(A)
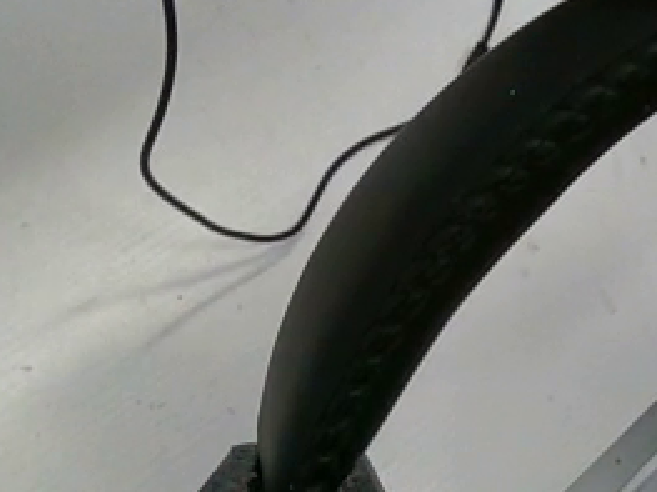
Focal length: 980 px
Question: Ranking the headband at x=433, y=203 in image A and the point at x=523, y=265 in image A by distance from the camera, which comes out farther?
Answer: the point at x=523, y=265 in image A

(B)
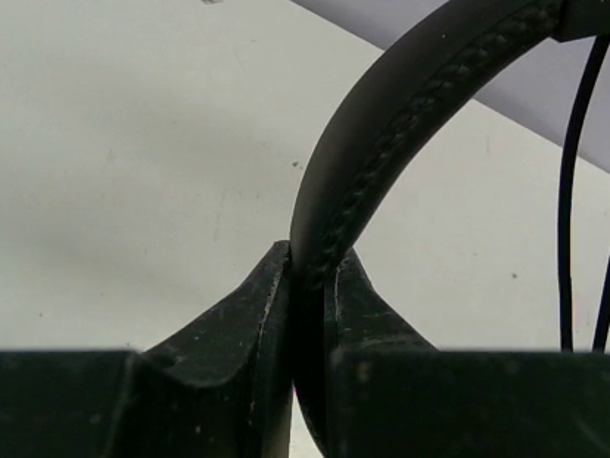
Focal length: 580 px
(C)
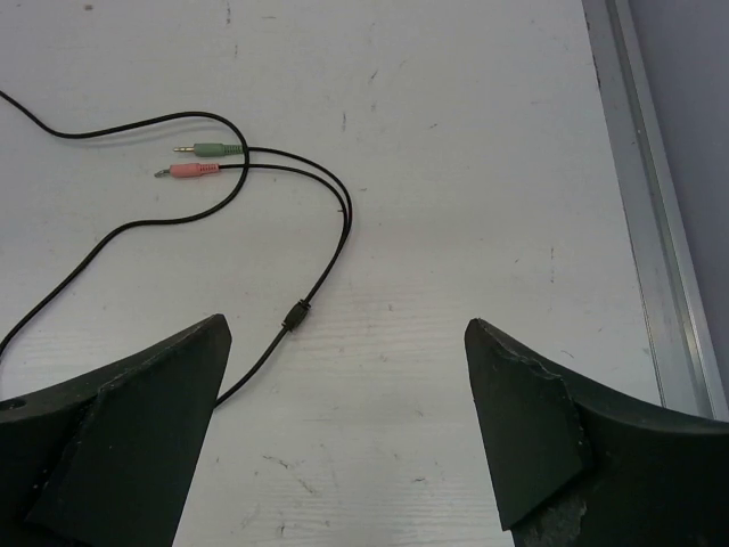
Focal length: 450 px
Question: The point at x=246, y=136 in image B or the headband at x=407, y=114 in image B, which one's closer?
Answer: the headband at x=407, y=114 in image B

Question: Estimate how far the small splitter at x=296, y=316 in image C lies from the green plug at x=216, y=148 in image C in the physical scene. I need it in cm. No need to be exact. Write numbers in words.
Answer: thirteen centimetres

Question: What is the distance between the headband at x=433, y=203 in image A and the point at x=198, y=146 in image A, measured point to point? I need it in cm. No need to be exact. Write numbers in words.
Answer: thirty-eight centimetres

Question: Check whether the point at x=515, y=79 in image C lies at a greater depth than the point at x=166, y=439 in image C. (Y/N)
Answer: Y

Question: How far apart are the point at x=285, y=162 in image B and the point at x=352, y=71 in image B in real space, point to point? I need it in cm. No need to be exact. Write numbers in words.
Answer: sixteen centimetres

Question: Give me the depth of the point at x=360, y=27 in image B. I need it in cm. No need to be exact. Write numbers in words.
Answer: seventy centimetres

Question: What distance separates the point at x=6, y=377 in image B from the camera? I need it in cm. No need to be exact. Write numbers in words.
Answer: three centimetres

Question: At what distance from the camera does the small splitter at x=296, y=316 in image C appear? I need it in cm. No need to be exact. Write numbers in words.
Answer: twenty-seven centimetres

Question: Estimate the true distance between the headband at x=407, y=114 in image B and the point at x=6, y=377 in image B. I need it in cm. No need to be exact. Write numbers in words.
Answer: eight centimetres

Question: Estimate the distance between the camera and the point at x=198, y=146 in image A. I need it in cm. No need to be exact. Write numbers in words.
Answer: forty-eight centimetres

